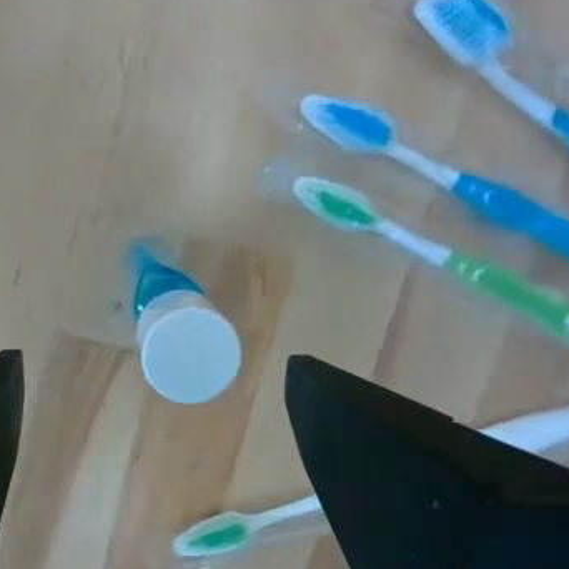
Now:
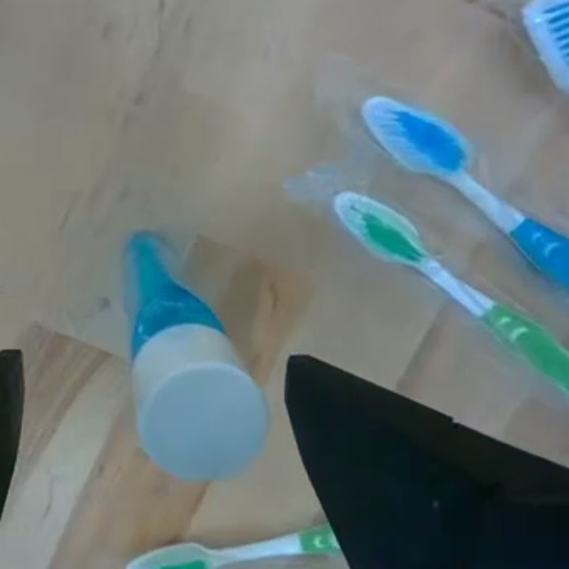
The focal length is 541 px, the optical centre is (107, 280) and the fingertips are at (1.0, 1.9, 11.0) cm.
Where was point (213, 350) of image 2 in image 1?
[192, 303]
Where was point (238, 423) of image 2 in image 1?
[223, 353]
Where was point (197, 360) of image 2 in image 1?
[177, 309]
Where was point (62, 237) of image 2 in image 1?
[73, 255]
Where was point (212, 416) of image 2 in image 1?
[201, 351]
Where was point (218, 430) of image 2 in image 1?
[209, 360]
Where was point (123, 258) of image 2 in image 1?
[127, 264]
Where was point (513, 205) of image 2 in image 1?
[448, 165]
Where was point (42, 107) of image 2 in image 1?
[40, 151]
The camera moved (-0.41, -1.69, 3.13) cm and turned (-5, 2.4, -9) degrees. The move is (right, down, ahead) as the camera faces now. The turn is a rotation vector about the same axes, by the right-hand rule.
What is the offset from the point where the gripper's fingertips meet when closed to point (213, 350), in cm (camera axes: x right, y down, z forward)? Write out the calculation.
Match in image 1: (192, 303)
Lens distortion: small
With the camera's turn undone = (192, 303) rotated by (5, -2.4, 9) degrees = (168, 267)
Shift in y = 267 − 350 = -83 px
Pixels from centre = 267 − 280 = -13 px
Depth = (focal length × move down − pixels from centre × move ahead) ÷ shift = (541 × (-1.69) − (-13) × 3.13) ÷ (-83) = (-914.29 − (-40.69)) ÷ (-83) = -873.6 ÷ (-83) = 10.5 cm
Right of the camera = (x − centre x) × depth ÷ focal length = (213 − 107) × 10.5 ÷ 541 = 2.1 cm
Down from the camera = (y − centre y) × depth ÷ focal length = (350 − 280) × 10.5 ÷ 541 = 1.4 cm
Offset = (right, down, depth) − fingertips = (2.1, 1.4, 10.5) − (1.0, 1.9, 11.0) = (1.1, -0.5, -0.5) cm
Would closing now pinch that exact spot? yes
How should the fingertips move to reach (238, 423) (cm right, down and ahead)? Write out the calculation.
Match in image 1: (223, 353)
Lens distortion: small
With the camera's turn undone = (223, 353) rotated by (5, -2.4, 9) degrees = (190, 320)
Shift in y = 320 − 423 = -103 px
Pixels from centre = 320 − 280 = 40 px
Depth = (focal length × move down − pixels from centre × move ahead) ÷ shift = (541 × (-1.69) − 40 × 3.13) ÷ (-103) = (-914.29 − 125.2) ÷ (-103) = -1039.49 ÷ (-103) = 10.1 cm
Right of the camera = (x − centre x) × depth ÷ focal length = (238 − 107) × 10.1 ÷ 541 = 2.4 cm
Down from the camera = (y − centre y) × depth ÷ focal length = (423 − 280) × 10.1 ÷ 541 = 2.7 cm
Offset = (right, down, depth) − fingertips = (2.4, 2.7, 10.1) − (1.0, 1.9, 11.0) = (1.4, 0.8, -0.9) cm
Would closing now pinch that exact spot? yes
